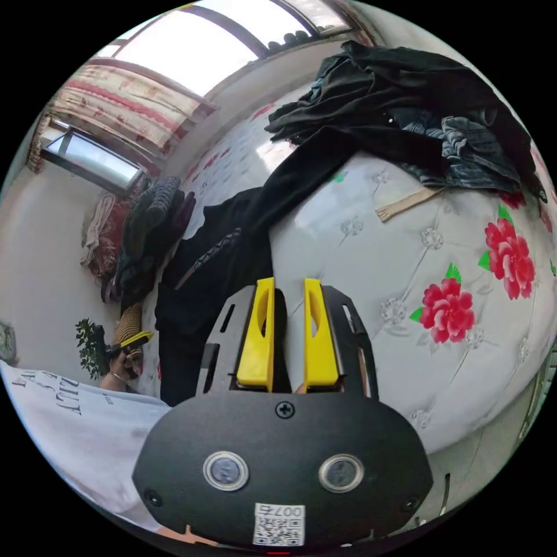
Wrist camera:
<question>Give me the depth of the spot at pixel 218,221. Round it.</question>
<answer>I'd say 59 centimeters.</answer>
<question>What's the z-distance of the spot at pixel 379,340 from the camera? Round it.</question>
<answer>About 22 centimeters.</answer>
<question>What is the distance between the camera and the spot at pixel 389,252? Round it.</question>
<answer>Somewhere near 25 centimeters.</answer>
